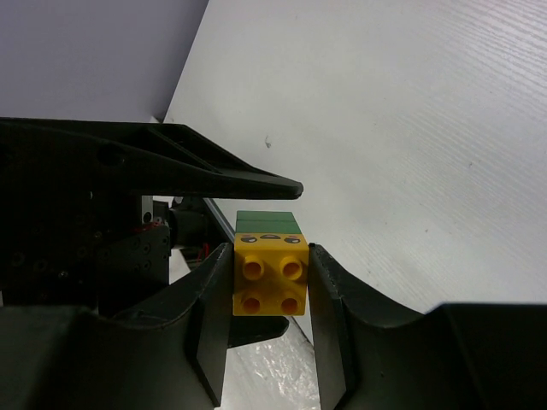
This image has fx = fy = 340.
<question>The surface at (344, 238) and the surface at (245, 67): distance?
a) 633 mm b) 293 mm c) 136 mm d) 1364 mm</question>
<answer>b</answer>
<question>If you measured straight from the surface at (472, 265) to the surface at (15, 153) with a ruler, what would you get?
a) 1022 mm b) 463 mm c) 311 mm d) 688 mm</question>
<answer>c</answer>
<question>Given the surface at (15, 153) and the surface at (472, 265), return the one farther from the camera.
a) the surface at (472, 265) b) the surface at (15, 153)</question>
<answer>a</answer>
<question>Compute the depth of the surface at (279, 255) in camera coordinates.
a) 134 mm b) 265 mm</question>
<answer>a</answer>
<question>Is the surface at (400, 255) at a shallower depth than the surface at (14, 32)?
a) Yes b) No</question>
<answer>a</answer>
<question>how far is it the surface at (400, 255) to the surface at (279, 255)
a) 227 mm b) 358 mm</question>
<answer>a</answer>
